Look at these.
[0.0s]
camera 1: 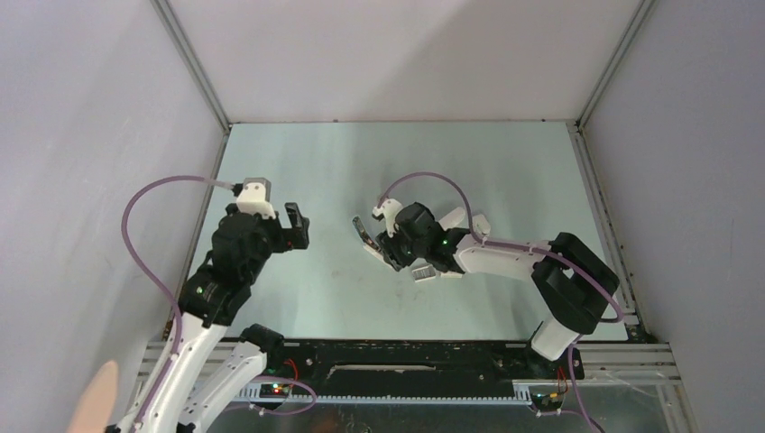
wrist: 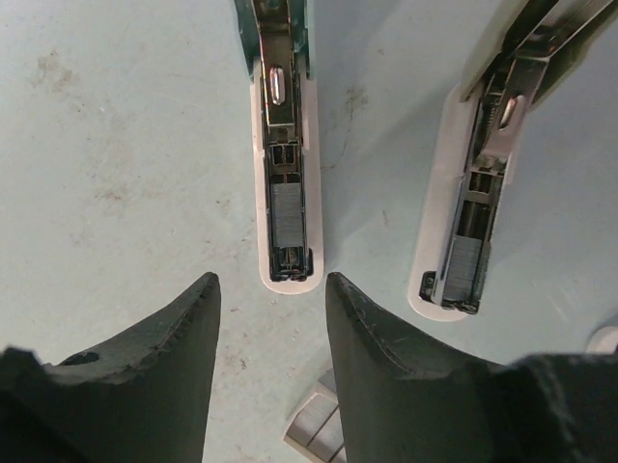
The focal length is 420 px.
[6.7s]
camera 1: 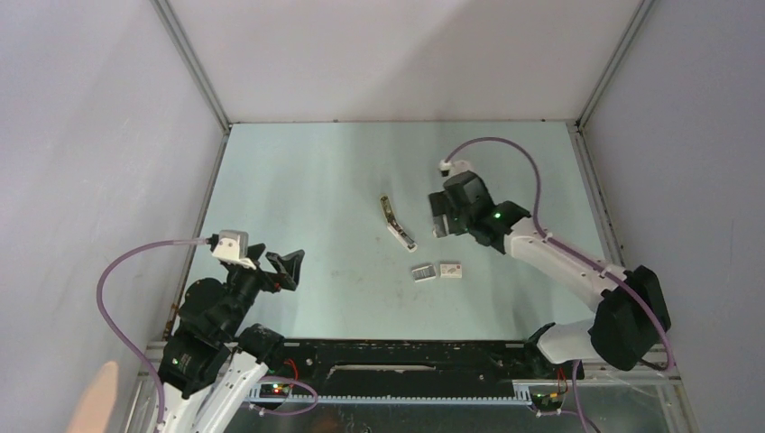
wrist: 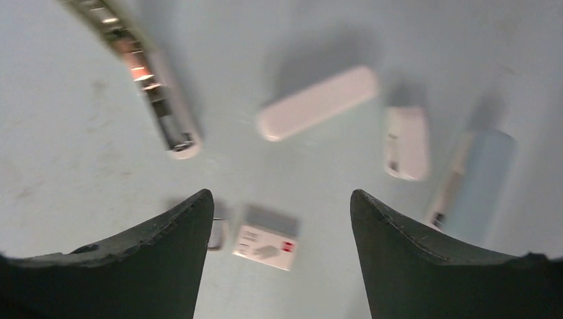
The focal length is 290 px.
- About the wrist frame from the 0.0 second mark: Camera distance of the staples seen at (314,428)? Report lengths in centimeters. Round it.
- 20 centimeters.
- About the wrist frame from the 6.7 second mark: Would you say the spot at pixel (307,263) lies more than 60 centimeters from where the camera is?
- No.
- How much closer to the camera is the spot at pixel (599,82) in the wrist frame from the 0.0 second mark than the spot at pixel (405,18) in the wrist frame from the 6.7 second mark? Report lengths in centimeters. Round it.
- 8 centimeters.
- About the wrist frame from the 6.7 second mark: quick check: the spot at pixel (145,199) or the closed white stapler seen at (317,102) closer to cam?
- The closed white stapler seen at (317,102).
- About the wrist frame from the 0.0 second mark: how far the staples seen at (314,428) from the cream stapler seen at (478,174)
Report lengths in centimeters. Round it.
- 14 centimeters.
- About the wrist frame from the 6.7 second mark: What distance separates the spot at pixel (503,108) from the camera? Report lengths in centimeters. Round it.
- 28 centimeters.
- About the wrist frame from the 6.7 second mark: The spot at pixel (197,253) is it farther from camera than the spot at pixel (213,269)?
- No.
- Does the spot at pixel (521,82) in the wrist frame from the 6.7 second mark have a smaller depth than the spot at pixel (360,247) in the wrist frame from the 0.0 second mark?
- No.
